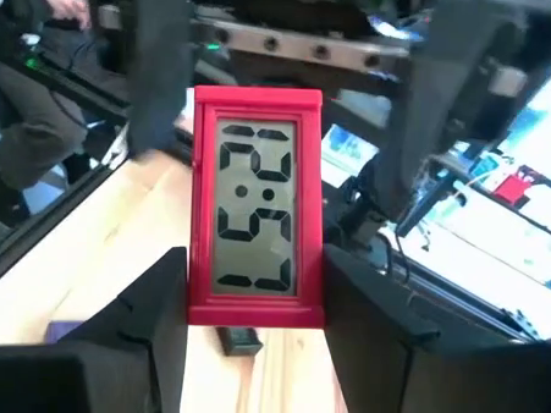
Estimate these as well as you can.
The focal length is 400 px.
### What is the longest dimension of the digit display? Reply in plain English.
I make the digit display about 46 mm.

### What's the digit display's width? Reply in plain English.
It's about 21 mm across.

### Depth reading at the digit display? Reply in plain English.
I'd estimate 104 mm.

